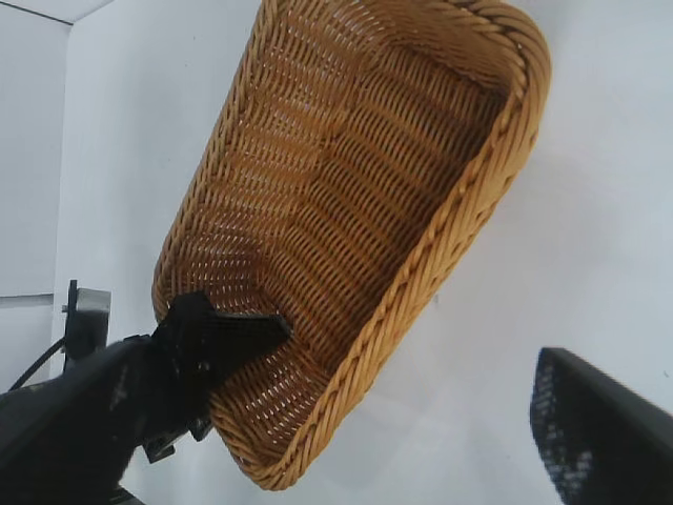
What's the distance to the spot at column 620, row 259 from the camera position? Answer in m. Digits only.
0.257

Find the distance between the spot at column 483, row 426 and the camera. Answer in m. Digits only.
0.299

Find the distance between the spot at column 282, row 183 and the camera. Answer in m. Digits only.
0.376

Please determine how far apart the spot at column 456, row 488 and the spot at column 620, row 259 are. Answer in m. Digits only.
0.154

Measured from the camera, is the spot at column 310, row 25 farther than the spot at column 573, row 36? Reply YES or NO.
YES

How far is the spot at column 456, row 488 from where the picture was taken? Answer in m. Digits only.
0.308

